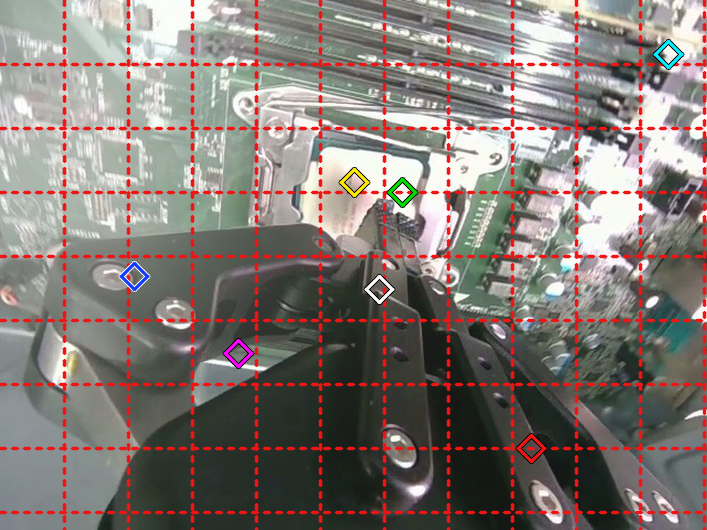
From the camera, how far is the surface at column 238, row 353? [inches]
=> Approximately 8.3 inches.
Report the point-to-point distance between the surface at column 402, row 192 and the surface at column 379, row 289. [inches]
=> Approximately 2.7 inches.
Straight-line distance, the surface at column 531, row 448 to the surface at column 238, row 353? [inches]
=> Approximately 6.4 inches.
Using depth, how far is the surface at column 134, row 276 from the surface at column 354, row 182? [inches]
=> Approximately 4.0 inches.
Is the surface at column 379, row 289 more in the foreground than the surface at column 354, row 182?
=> Yes.
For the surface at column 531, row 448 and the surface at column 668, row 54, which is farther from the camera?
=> The surface at column 668, row 54.
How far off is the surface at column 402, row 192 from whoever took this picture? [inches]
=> Approximately 6.5 inches.
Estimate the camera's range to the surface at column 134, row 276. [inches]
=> Approximately 2.9 inches.
